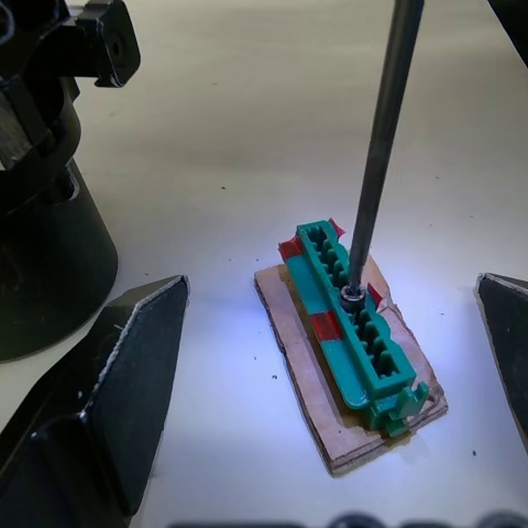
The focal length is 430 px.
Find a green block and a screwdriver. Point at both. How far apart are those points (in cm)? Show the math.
Green block: pixel (372, 371), depth ≈ 8.0 cm
Screwdriver: pixel (355, 290), depth ≈ 8.7 cm
Difference in the image plane ≈ 1.5 cm
Depth difference = 8.7 - 8.0 = 0.7 cm
Total distance = √(difference in the image plane² + depth difference²) = √(1.5² + 0.7²) = 1.7 cm
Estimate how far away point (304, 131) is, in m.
0.16
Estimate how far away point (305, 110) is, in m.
0.17
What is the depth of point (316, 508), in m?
0.08
